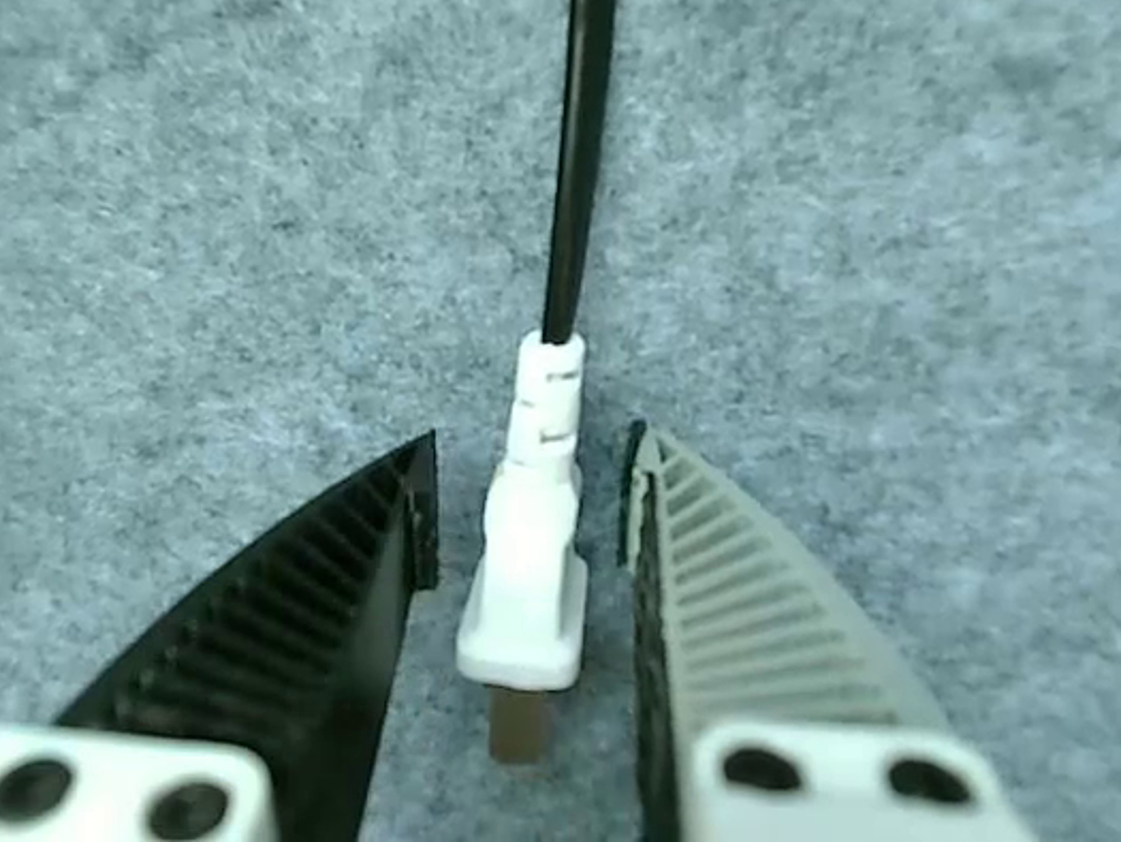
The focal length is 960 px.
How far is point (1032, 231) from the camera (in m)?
0.146
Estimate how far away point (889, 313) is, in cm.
15.2
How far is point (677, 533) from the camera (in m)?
0.110
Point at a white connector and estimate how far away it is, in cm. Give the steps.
Location: (526, 601)
Edge pixels: (516, 688), (542, 343)
Size in the image = sqrt((542 - 516)^2 + (688 - 343)^2) = 346 px
Physical size: about 5.2 cm
Depth = focal length * physical size / size in the image = 960 * 5.2 / 346 = 14.4 cm
